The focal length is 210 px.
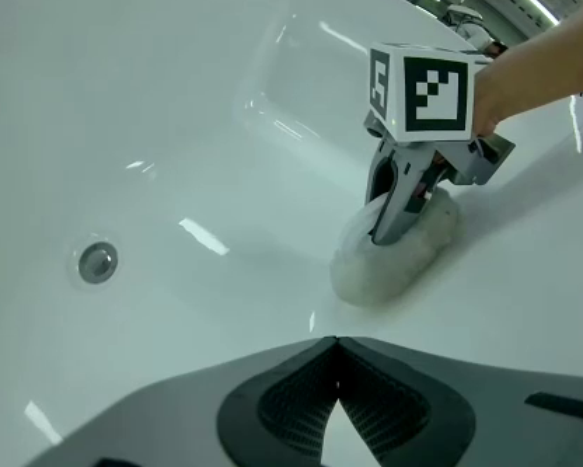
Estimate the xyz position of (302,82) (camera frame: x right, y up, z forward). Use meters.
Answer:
(0.014, 0.419, 0.517)

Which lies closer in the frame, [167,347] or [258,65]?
[167,347]

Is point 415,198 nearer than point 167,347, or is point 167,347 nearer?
point 415,198

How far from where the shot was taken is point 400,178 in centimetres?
18.3

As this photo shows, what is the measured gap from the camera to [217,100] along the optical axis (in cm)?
46.4

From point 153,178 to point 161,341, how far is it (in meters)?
0.272

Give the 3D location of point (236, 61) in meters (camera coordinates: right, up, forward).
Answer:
(-0.150, 0.412, 0.435)

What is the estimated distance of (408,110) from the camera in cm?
12.6

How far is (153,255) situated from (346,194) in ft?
1.334

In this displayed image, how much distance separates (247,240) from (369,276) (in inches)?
8.23

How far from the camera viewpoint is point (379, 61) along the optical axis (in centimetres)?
13.3

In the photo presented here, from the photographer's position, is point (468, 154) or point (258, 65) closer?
point (468, 154)

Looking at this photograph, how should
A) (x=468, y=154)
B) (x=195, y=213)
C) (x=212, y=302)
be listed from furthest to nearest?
1. (x=195, y=213)
2. (x=212, y=302)
3. (x=468, y=154)

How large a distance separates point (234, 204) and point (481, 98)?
1.243ft

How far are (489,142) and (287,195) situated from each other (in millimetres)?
351

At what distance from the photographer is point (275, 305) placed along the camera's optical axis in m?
0.307

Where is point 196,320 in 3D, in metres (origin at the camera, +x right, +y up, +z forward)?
(-0.128, -0.113, 0.267)

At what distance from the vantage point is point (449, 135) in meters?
0.127

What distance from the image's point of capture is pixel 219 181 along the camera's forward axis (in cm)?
40.2

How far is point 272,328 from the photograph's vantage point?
0.941 feet

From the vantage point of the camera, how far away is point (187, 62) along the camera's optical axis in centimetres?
33.9

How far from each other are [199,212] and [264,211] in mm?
112

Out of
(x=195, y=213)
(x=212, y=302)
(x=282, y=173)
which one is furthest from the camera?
(x=282, y=173)
